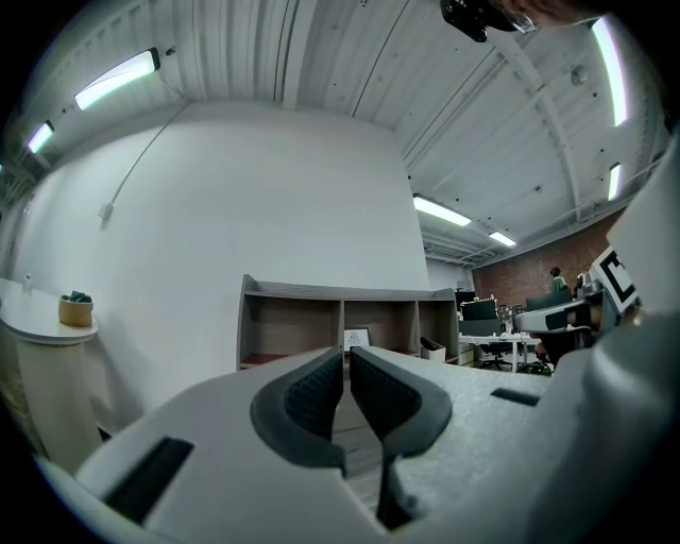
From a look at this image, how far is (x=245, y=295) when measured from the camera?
0.438 meters

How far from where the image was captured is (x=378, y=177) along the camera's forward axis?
0.935m

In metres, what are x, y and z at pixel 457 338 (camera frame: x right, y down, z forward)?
(0.525, 0.313, 0.608)

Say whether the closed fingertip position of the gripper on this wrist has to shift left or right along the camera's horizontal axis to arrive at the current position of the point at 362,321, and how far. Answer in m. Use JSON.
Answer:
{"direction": "right", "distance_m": 0.076}

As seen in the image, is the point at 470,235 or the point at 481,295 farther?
the point at 481,295

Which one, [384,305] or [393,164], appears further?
[393,164]

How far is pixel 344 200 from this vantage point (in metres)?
0.797

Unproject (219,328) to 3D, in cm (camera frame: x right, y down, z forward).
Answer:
(-45.2, 21.7, 48.6)

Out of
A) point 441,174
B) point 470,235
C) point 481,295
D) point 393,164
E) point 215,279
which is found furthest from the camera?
point 481,295

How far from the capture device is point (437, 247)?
3657mm

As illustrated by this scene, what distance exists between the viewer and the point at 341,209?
30.45 inches

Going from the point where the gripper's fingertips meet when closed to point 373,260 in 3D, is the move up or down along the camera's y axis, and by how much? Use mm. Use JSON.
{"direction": "up", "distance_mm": 97}

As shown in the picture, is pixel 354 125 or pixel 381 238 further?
pixel 354 125

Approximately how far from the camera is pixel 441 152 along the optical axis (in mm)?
1401

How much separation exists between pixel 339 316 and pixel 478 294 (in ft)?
19.387

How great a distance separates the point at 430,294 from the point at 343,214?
0.614m

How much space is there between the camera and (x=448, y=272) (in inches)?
167.59

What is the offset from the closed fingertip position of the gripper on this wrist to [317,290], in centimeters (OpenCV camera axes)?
(-10.6, 2.7, 50.2)

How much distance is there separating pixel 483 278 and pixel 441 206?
4373 millimetres

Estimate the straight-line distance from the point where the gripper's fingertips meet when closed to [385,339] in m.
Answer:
0.616

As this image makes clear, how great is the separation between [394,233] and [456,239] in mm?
3498

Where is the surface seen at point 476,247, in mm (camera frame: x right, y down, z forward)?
(3695, -634, 3643)

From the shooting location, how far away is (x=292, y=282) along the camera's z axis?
611mm

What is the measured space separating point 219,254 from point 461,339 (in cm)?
287.0

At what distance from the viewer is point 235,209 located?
2.008ft

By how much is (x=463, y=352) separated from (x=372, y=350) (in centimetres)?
306.0

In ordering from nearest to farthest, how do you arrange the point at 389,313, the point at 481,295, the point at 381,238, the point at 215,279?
the point at 215,279
the point at 389,313
the point at 381,238
the point at 481,295
